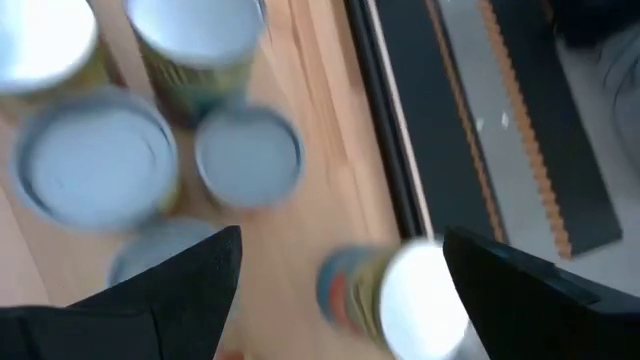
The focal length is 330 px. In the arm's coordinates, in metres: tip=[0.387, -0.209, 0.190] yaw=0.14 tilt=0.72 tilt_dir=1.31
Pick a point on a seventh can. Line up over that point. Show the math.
Seventh can: at (400, 297)
Spot straight below the gripper: (260, 263)
Gap right in the image ~ 0.060 m
Gap up in the image ~ -0.024 m
Image right, in the arm's axes = (cos(yaw), sin(yaw)) = (cos(0.14), sin(0.14)) = (0.990, 0.140)
Image up, in the arm's axes = (-sin(yaw), cos(yaw)) = (-0.140, 0.990)
Move = gap right * image right + gap up * image up = 0.060 * (0.990, 0.140) + (-0.024) * (-0.140, 0.990) = (0.063, -0.015) m
Target = tip + move = (0.387, -0.209) + (0.063, -0.015) = (0.450, -0.224) m
Length of the move = sqrt(0.063**2 + (-0.015)**2) = 0.065 m
Lined up already (within 0.02 m)? 0.065 >= 0.02, so no
